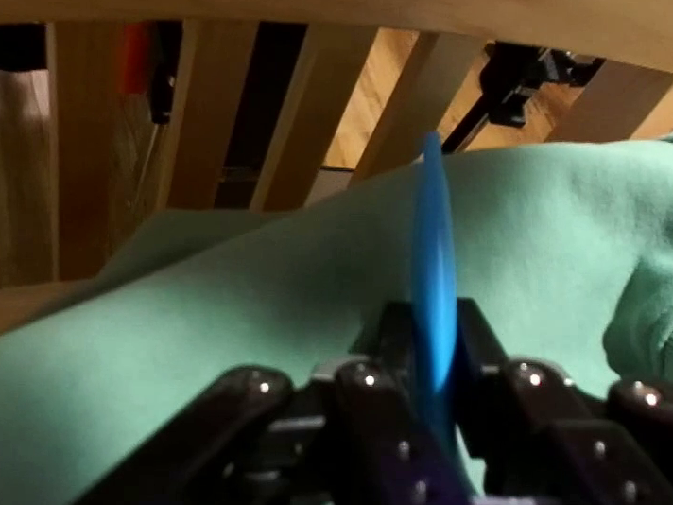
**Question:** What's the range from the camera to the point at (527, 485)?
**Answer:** about 11.1 cm

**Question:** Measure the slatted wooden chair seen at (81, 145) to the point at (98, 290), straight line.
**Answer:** about 7.1 cm

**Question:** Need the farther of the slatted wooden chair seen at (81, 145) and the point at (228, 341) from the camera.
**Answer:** the slatted wooden chair seen at (81, 145)

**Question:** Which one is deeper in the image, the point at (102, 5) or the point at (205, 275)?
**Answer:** the point at (102, 5)

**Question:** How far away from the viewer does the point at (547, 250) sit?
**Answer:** about 19.8 cm

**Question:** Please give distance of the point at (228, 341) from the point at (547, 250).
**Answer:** about 9.4 cm

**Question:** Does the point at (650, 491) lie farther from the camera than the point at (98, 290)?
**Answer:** no

